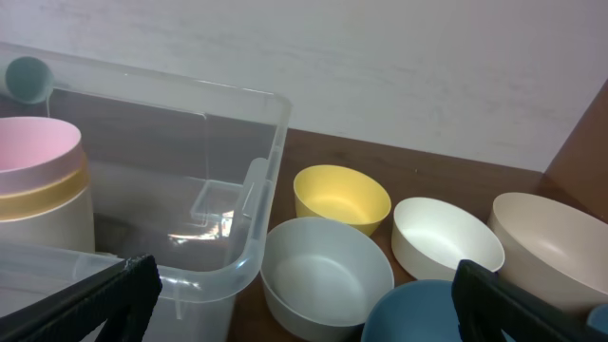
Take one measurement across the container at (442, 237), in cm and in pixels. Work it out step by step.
Real size ≈ 11.7 cm
Edges: (391, 236), (499, 242)
Size in the image = √((499 − 391)² + (242 − 236)²) = 108 px
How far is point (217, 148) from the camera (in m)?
0.370
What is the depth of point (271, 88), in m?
0.555
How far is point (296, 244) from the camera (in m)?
0.315
